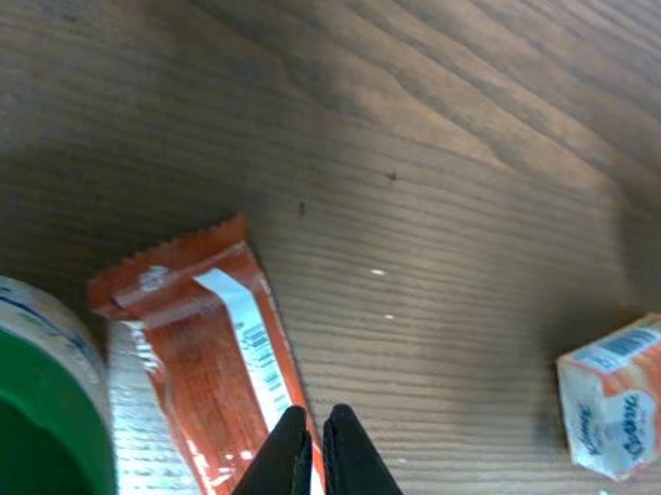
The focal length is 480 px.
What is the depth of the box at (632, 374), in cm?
21.4
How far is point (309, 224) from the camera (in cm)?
16.5
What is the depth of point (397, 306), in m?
0.18
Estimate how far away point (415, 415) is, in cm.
19.1
